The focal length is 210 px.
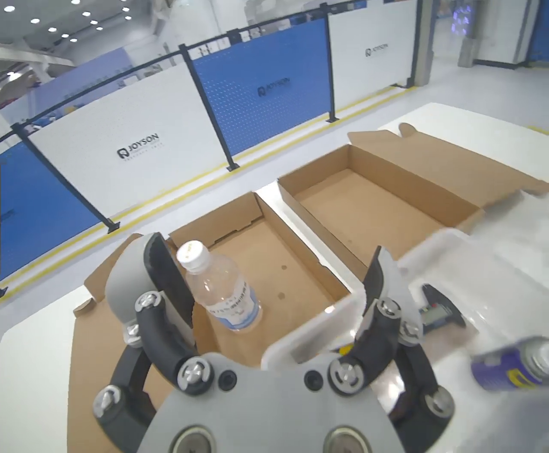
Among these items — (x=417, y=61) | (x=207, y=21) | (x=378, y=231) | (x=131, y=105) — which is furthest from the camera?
(x=417, y=61)

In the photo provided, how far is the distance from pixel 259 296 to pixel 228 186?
194.4 centimetres

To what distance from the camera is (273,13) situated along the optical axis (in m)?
2.254

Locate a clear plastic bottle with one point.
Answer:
[223, 295]

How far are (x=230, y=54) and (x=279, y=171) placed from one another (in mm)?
1157

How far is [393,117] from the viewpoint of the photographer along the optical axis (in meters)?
2.350

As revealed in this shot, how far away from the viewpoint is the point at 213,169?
7.994ft

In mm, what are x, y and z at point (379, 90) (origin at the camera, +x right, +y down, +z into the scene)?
(1634, -2162, 2948)

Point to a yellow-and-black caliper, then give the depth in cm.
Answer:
(438, 313), 26.8 cm

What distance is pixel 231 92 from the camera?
2023 mm

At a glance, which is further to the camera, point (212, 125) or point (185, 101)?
point (212, 125)

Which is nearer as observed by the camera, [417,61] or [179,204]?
[179,204]

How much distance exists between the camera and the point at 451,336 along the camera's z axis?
260 millimetres

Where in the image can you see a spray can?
(511, 364)

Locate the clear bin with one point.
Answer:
(309, 335)

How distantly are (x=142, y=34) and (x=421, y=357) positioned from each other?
3293mm

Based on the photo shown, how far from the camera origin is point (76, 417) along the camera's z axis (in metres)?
0.286

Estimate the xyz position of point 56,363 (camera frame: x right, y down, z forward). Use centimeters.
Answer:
(-42.1, 25.3, 36.4)

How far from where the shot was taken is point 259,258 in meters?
0.418

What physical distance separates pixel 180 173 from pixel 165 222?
2.102 feet

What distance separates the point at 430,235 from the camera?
1.195ft
